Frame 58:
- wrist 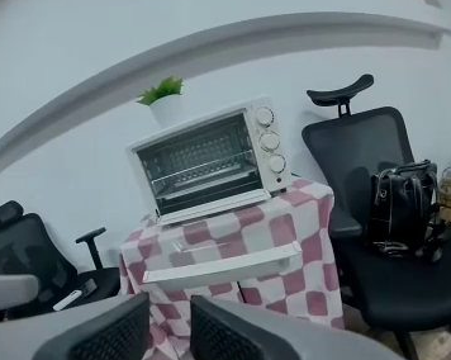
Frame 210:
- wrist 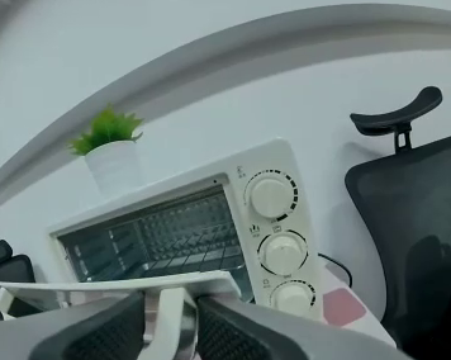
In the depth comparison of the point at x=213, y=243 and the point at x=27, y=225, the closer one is the point at x=213, y=243.
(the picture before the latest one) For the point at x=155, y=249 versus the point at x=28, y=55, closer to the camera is the point at x=155, y=249.
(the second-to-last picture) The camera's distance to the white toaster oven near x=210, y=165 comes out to 752 mm.
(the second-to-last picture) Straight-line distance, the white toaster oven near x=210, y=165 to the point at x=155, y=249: 404 mm.
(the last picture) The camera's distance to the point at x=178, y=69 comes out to 715 mm.
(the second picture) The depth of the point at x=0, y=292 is 93 mm.
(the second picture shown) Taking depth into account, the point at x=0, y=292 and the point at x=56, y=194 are 925 mm apart.
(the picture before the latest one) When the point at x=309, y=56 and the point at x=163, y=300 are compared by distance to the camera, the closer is the point at x=163, y=300.
